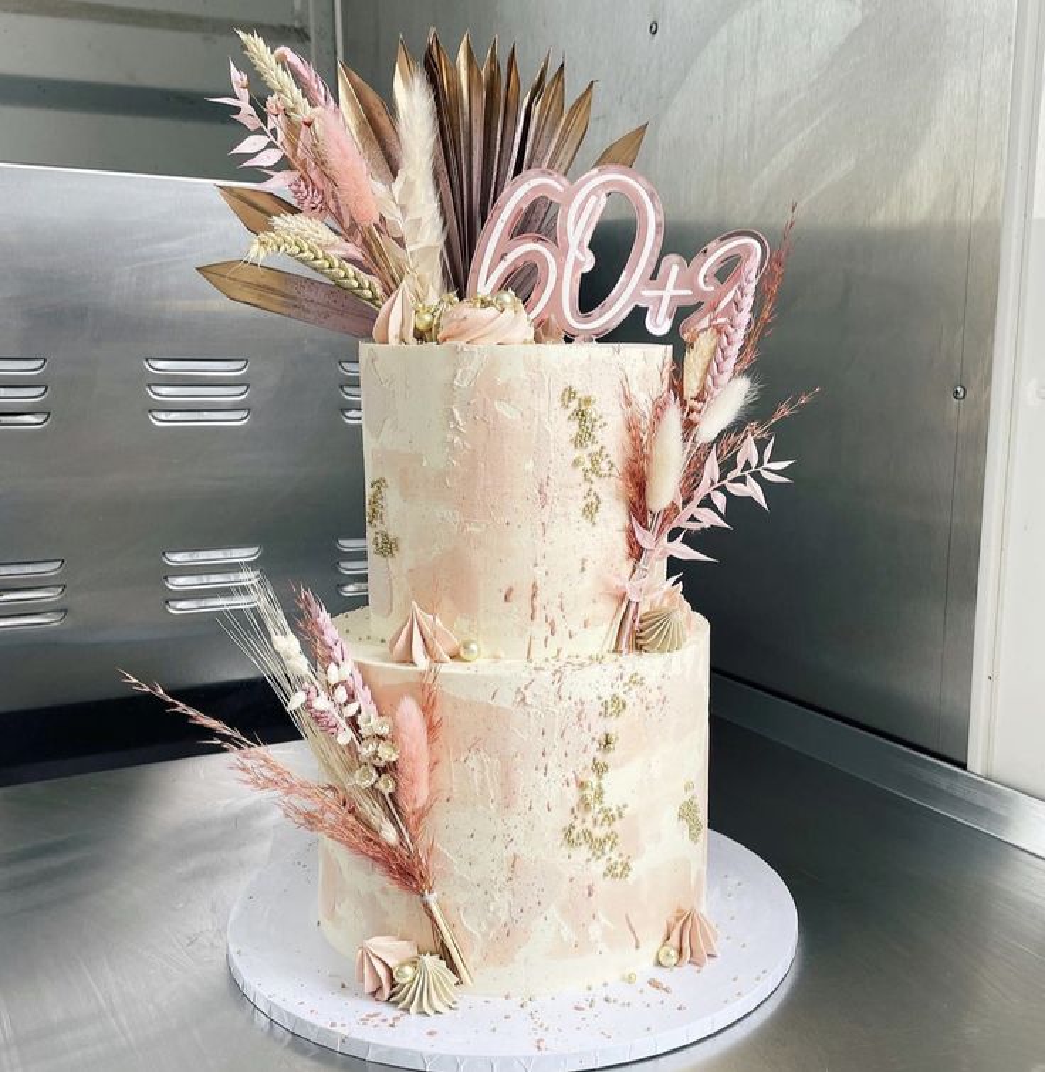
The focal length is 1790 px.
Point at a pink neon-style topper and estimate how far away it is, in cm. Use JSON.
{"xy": [580, 259], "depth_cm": 90.3}
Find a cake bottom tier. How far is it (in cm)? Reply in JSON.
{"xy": [547, 814], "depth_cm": 90.9}
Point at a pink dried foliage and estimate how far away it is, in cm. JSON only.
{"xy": [308, 800], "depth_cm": 92.2}
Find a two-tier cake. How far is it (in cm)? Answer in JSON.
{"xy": [499, 531], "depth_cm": 90.3}
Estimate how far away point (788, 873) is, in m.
1.055
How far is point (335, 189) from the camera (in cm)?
90.6
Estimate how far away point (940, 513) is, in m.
1.145
